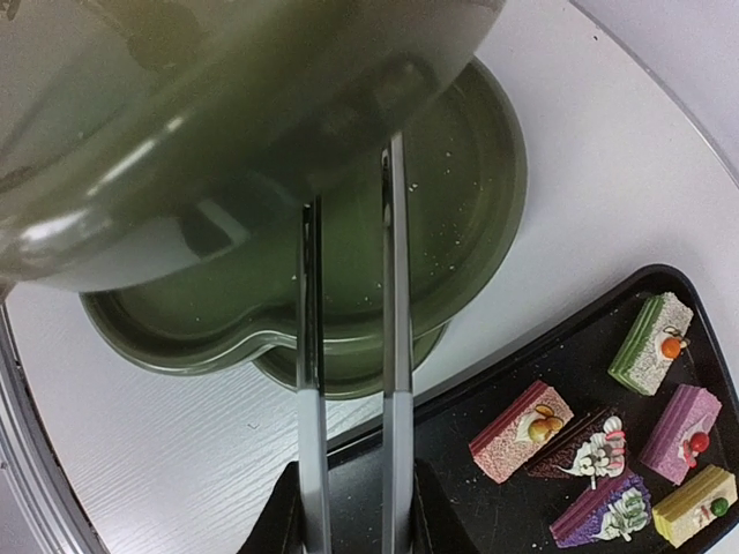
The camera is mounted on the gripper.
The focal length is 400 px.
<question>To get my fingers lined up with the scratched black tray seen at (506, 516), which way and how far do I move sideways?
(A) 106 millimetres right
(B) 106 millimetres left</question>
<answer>(A)</answer>
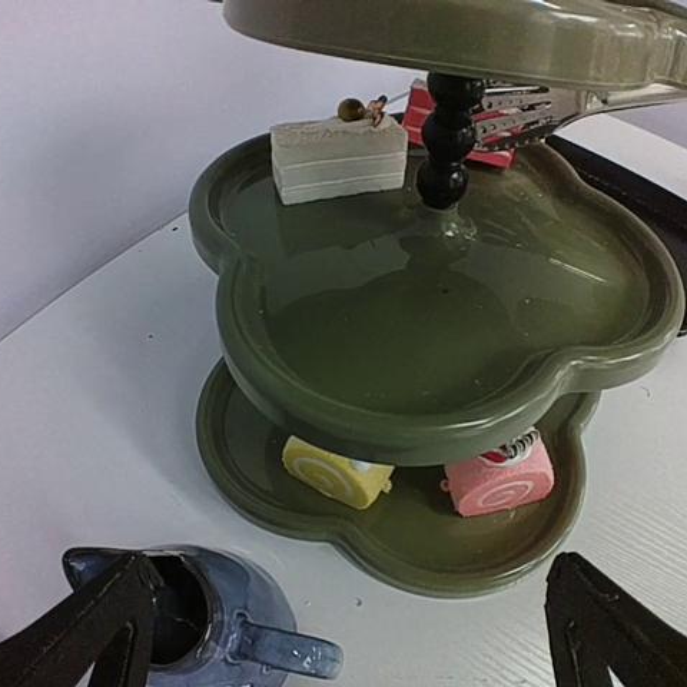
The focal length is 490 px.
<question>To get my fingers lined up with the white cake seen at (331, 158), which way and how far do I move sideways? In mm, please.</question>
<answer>12 millimetres left</answer>
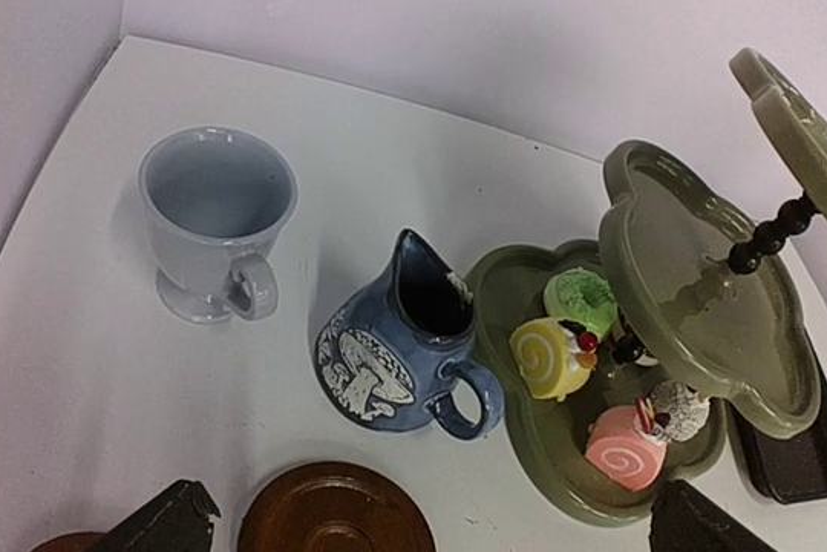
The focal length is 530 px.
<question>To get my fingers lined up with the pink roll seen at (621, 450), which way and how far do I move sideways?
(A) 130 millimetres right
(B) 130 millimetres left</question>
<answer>(A)</answer>
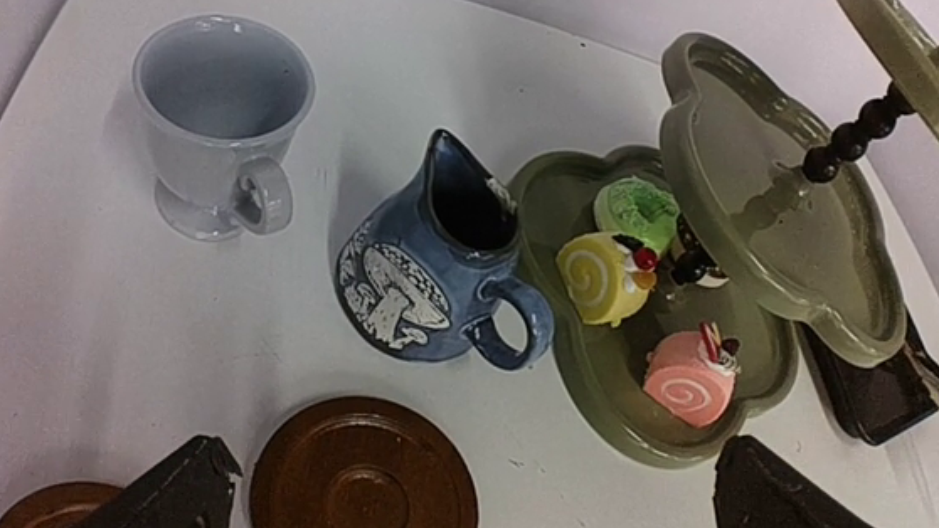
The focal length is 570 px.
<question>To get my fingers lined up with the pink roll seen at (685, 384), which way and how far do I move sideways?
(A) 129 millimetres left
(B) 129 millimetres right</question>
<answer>(B)</answer>
